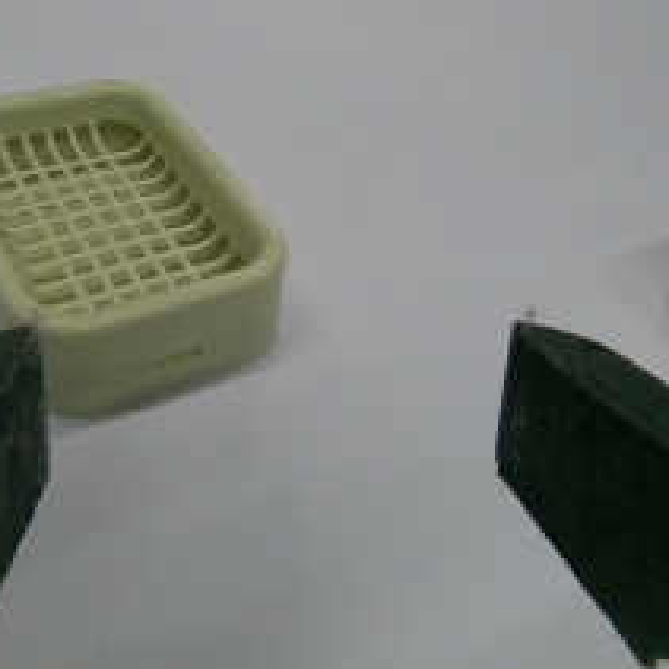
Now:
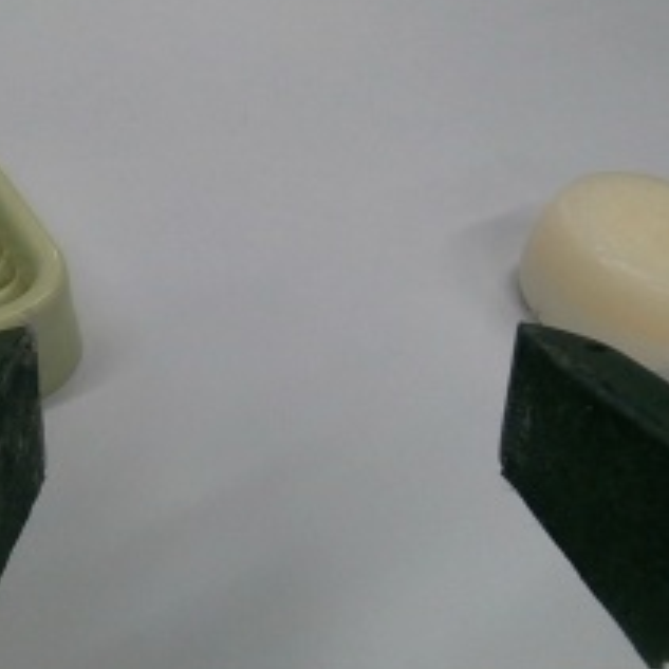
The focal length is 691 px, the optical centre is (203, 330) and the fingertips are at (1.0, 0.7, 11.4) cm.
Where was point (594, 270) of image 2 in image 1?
out of view
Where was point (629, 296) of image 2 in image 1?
out of view
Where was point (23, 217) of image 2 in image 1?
[242, 197]
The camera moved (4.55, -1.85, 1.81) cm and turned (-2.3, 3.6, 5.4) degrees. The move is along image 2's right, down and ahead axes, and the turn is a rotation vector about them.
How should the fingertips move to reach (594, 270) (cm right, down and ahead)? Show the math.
In image 1: out of view, so can't triangulate
Depth by eye: about 20.0 cm
Right of the camera = (x - centre x) * depth / focal length = (594 - 203) * 20.0 / 691 = 11.3 cm
Down from the camera = (y - centre y) * depth / focal length = (270 - 330) * 20.0 / 691 = -1.7 cm
From the fingertips = (right, down, depth) - fingertips = (11.3, -1.7, 20.0) - (1.0, 0.7, 11.4) = (10.3, -2.4, 8.6) cm
Would the fingertips close on that exact spot? no
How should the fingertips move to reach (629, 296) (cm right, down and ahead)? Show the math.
In image 1: out of view, so can't triangulate
Depth by eye: about 19.6 cm
Right of the camera = (x - centre x) * depth / focal length = (629 - 203) * 19.6 / 691 = 12.1 cm
Down from the camera = (y - centre y) * depth / focal length = (296 - 330) * 19.6 / 691 = -1.0 cm
From the fingertips = (right, down, depth) - fingertips = (12.1, -1.0, 19.6) - (1.0, 0.7, 11.4) = (11.1, -1.7, 8.2) cm
Would the fingertips close on that exact spot? no
